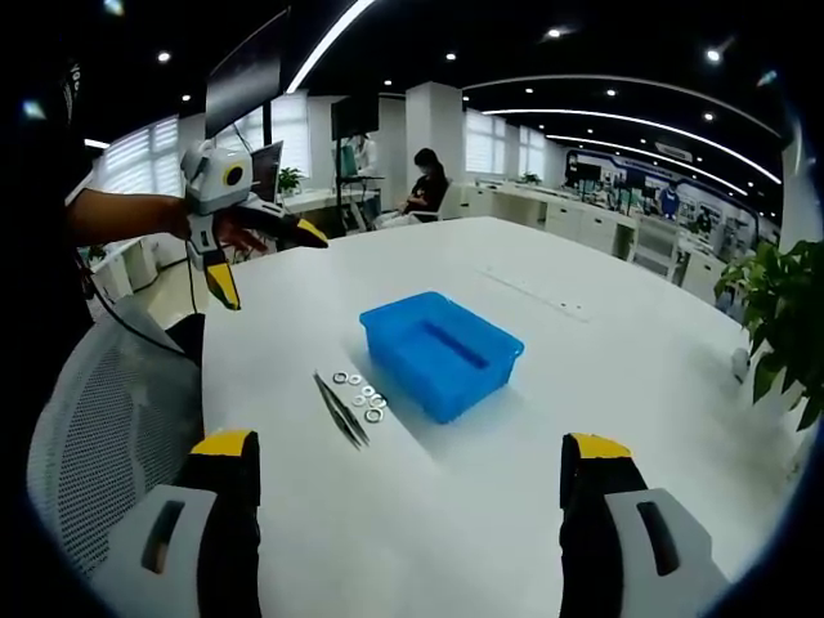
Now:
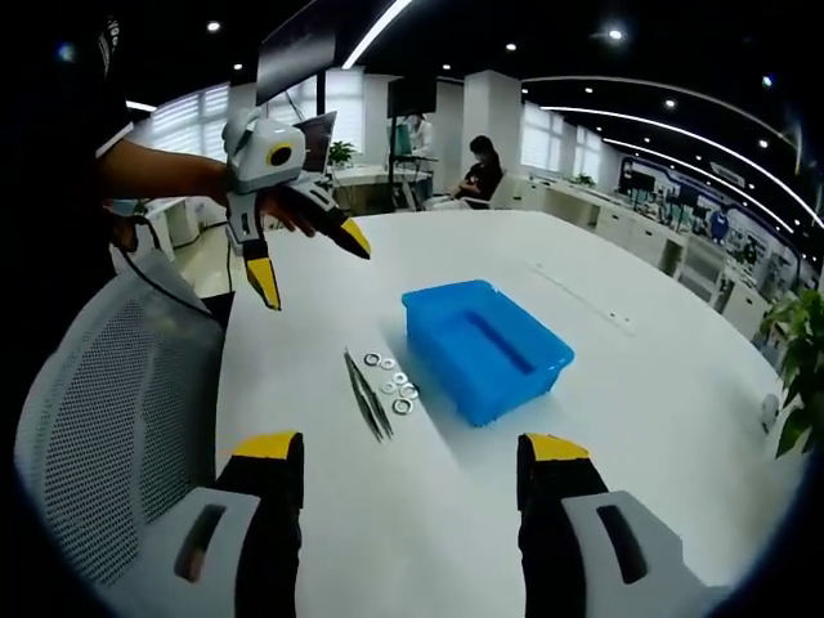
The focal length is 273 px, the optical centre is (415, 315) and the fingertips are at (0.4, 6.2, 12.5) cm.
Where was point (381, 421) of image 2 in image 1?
[357, 431]
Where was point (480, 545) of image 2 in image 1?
[464, 530]
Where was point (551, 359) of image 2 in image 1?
[504, 353]
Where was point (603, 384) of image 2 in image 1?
[559, 369]
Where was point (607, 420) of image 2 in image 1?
[567, 401]
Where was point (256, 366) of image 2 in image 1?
[234, 397]
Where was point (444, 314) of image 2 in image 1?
[402, 328]
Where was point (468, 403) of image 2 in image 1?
[433, 404]
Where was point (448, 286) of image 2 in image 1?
[402, 301]
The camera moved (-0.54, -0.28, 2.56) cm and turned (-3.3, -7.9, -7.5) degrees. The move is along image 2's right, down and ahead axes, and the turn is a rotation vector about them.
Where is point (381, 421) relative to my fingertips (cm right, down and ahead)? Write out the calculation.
Same point in image 1: (357, 431)
Lens distortion: too large to triangulate
Depth by eye ~ 23.0 cm
Right of the camera ~ -3.0 cm
Down from the camera ~ 9.5 cm
Offset = (right, down, depth) - fingertips = (-3.0, 9.5, 23.0) - (0.4, 6.2, 12.5) = (-3.4, 3.3, 10.5) cm
Between the fingers? no
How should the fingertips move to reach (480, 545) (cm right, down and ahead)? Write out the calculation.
Same point in image 1: (464, 530)
Lens distortion: too large to triangulate
Depth by eye ~ 13.7 cm
Right of the camera ~ 4.6 cm
Down from the camera ~ 16.2 cm
Offset = (right, down, depth) - fingertips = (4.6, 16.2, 13.7) - (0.4, 6.2, 12.5) = (4.2, 10.0, 1.2) cm
Between the fingers? no
